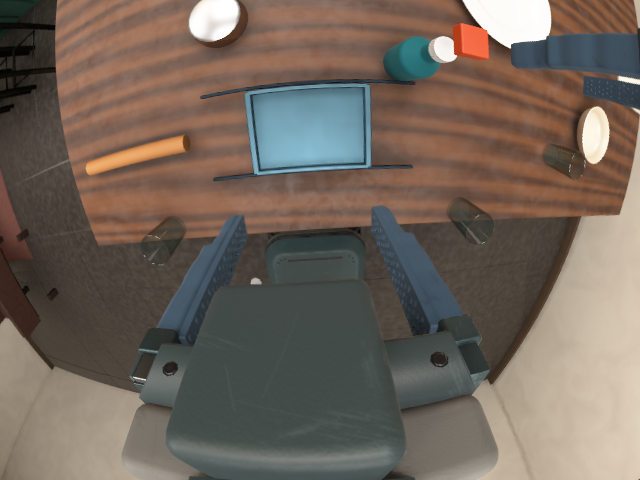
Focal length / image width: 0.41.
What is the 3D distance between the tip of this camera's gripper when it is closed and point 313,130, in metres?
0.28

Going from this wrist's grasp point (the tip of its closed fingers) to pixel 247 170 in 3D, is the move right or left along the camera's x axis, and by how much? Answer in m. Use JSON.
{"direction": "left", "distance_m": 0.123}

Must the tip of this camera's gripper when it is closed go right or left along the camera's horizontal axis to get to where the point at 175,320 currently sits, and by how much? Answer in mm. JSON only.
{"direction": "left", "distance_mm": 45}

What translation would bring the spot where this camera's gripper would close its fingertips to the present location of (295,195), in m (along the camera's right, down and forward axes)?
(-0.038, -0.071, 0.315)

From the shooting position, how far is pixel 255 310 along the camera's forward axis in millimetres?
44

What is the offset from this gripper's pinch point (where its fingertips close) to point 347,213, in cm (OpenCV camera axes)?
(6.0, -3.9, 33.7)

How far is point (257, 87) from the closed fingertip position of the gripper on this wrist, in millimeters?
319

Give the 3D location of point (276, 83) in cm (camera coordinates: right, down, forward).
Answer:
(-6.9, -24.8, 36.6)

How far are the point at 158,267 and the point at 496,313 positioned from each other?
2.61m

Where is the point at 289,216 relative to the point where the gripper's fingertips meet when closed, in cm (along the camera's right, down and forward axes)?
(-5.1, -3.3, 33.6)

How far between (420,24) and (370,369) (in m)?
0.52

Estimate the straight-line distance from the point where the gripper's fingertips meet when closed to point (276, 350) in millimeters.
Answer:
135

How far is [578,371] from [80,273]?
4.09m

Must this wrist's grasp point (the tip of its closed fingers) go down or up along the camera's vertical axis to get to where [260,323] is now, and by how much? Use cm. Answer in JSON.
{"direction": "down", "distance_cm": 2.5}

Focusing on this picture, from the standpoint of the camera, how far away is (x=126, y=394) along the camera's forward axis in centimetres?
241.5

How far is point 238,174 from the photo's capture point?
1.502ft

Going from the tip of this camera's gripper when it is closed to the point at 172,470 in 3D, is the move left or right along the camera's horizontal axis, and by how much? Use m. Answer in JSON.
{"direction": "left", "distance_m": 0.021}

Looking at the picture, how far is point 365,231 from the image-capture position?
1414 mm

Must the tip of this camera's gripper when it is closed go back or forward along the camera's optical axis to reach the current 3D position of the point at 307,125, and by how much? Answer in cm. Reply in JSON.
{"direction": "forward", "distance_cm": 22.3}

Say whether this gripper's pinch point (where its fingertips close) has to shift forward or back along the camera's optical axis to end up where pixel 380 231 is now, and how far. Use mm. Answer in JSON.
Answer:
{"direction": "back", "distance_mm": 25}
